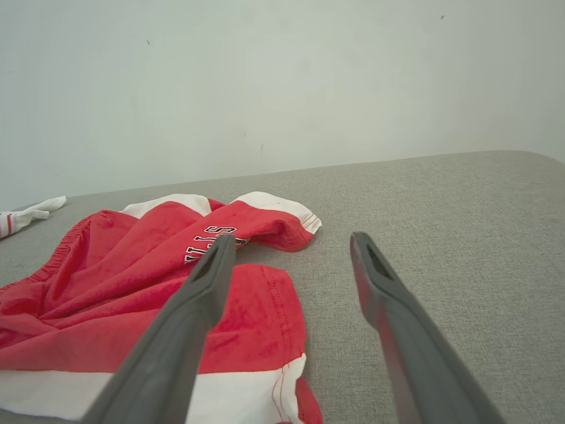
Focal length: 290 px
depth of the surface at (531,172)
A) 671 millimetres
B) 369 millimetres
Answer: B) 369 millimetres
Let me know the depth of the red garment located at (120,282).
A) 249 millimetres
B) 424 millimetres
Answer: A) 249 millimetres
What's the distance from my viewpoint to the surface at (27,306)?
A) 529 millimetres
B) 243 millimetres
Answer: B) 243 millimetres
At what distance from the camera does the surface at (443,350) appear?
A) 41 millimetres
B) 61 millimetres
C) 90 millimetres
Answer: B) 61 millimetres
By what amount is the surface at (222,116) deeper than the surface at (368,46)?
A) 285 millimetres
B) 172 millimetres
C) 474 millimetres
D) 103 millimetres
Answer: D) 103 millimetres
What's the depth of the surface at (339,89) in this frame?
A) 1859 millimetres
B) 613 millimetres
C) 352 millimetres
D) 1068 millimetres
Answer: B) 613 millimetres
